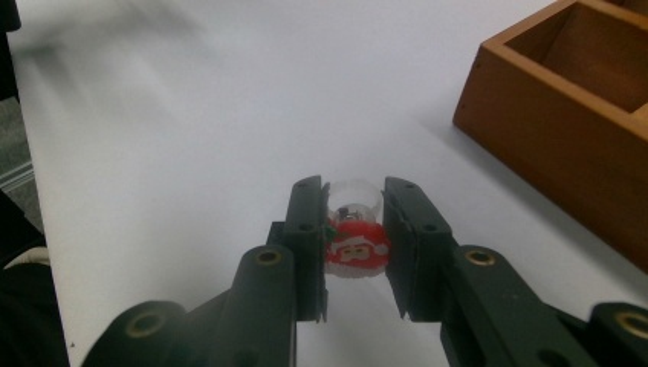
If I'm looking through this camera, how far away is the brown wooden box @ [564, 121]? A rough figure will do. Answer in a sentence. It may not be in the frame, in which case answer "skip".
The range from the camera to the brown wooden box @ [564, 121] is 13 centimeters.

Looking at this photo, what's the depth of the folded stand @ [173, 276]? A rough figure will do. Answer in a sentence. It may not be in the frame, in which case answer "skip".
skip

